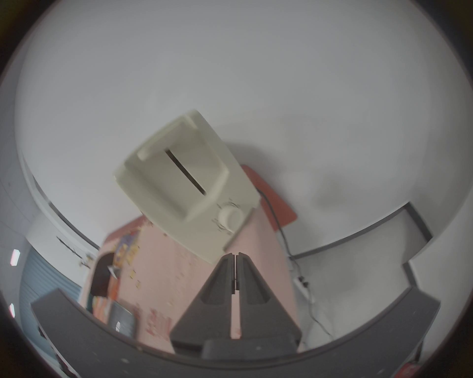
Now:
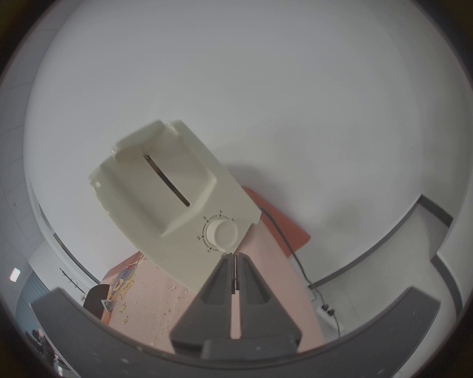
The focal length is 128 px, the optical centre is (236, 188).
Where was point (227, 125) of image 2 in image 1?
[236, 105]
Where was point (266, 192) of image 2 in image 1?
[264, 172]
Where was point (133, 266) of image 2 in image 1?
[136, 232]
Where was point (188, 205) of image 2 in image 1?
[204, 194]
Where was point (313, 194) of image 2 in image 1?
[307, 180]
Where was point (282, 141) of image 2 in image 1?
[287, 129]
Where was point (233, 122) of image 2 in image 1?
[243, 103]
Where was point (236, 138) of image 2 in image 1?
[243, 120]
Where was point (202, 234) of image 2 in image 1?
[215, 218]
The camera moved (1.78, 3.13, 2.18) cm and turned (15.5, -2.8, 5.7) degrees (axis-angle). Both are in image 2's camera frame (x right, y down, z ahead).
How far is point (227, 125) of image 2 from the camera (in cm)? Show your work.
In image 1: (236, 105)
Lens distortion: too large to triangulate
Estimated depth ~ 25.3 cm
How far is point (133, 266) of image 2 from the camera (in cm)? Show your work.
In image 1: (136, 232)
Lens distortion: too large to triangulate
Estimated depth ~ 32.4 cm
